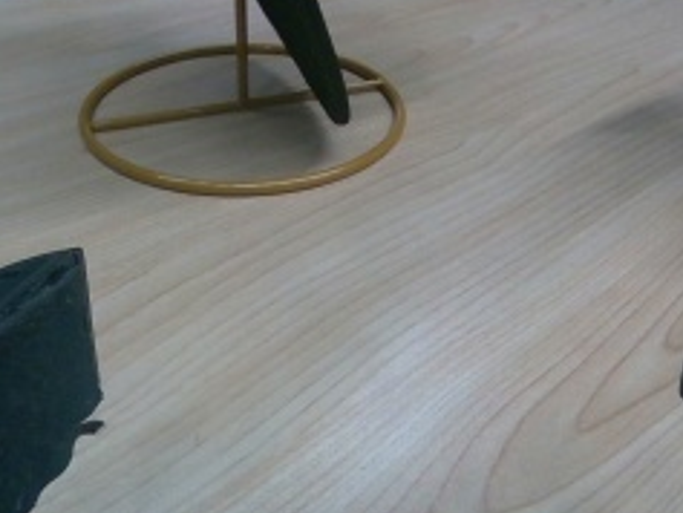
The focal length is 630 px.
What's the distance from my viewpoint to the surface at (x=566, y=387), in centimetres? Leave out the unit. 18.6
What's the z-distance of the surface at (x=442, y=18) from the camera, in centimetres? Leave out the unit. 44.3
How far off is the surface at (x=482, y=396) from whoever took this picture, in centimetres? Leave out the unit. 18.2
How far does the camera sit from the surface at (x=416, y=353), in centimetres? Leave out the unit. 19.4
